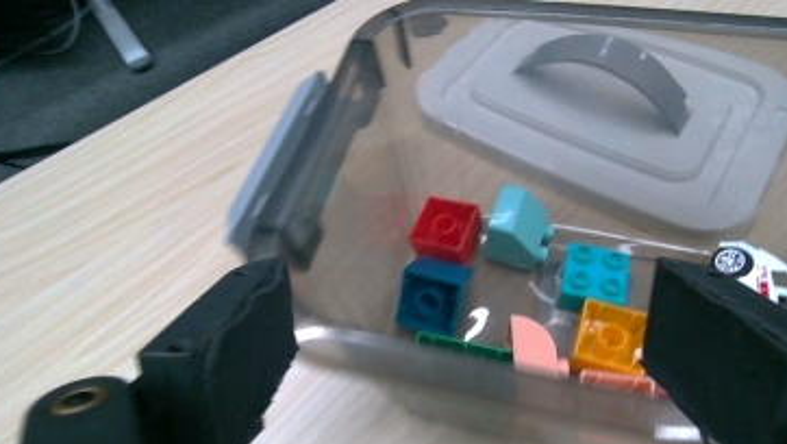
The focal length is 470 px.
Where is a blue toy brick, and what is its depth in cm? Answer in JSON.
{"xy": [435, 279], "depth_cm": 24.9}
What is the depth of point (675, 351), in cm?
8.9
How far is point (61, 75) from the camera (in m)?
1.470
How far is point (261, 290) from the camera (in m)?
0.081
